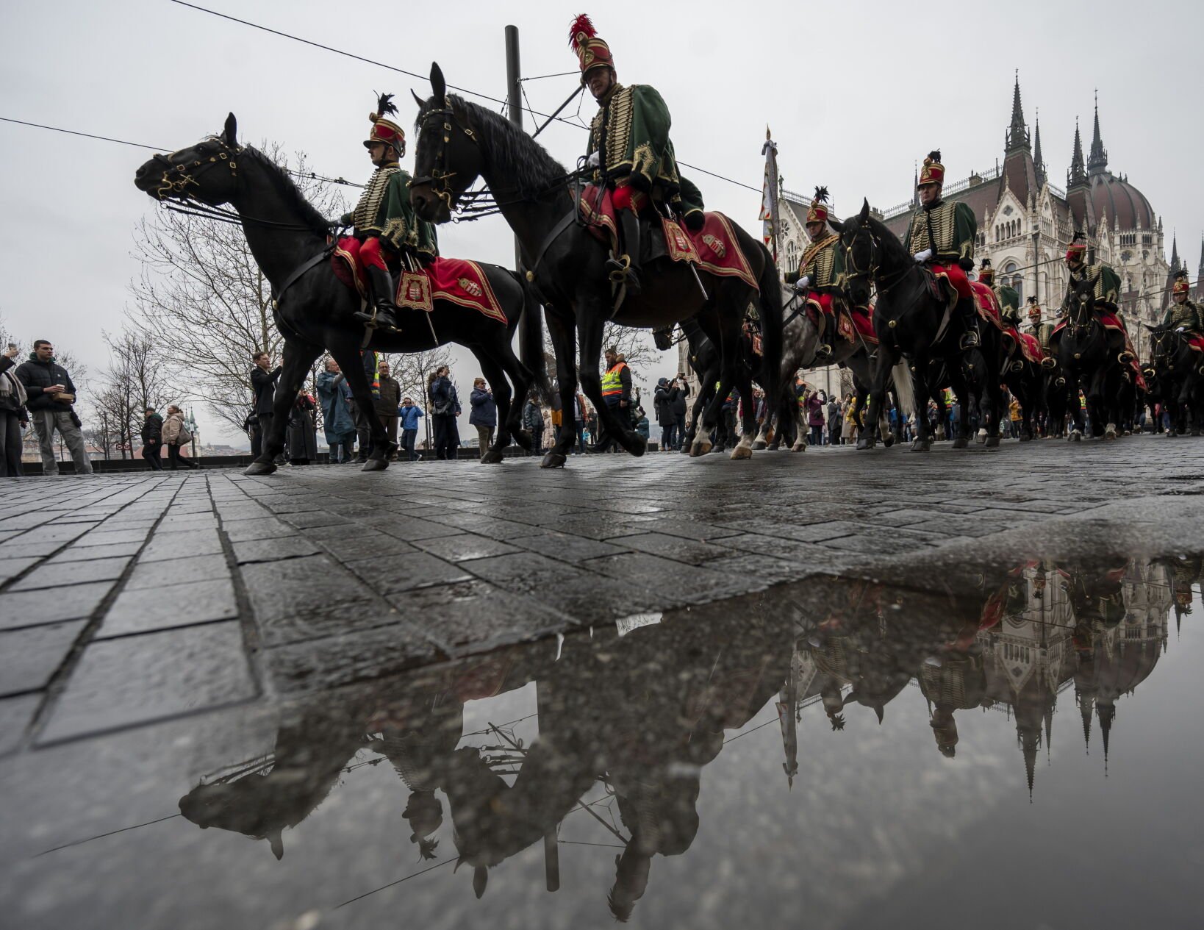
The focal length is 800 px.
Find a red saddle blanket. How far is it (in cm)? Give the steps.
Pixel: (677, 239)
Opposite edges: (581, 207), (751, 269)
Span in the image = sqrt((751 - 581)^2 + (269 - 207)^2) = 181 px
Actual span: about 100.5 cm
Distance from the camera = focal length * actual span / span in the image = 800 * 100.5 / 181 = 444.2 cm
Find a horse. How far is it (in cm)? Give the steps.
Pixel: (332, 301)
Opposite edges: (148, 160), (528, 435)
Span in the image = sqrt((528 - 148)^2 + (435 - 160)^2) = 469 px
Actual span: about 280.5 cm
Distance from the camera = focal length * actual span / span in the image = 800 * 280.5 / 469 = 478.5 cm
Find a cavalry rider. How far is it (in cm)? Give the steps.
Pixel: (628, 151)
Opposite edges: (583, 13), (638, 290)
Span in the image = sqrt((638 - 583)^2 + (290 - 13)^2) = 282 px
Actual span: about 140.5 cm
Distance from the camera = focal length * actual span / span in the image = 800 * 140.5 / 282 = 398.6 cm
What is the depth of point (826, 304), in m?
6.642
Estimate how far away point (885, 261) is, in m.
5.454
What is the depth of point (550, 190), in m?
4.163
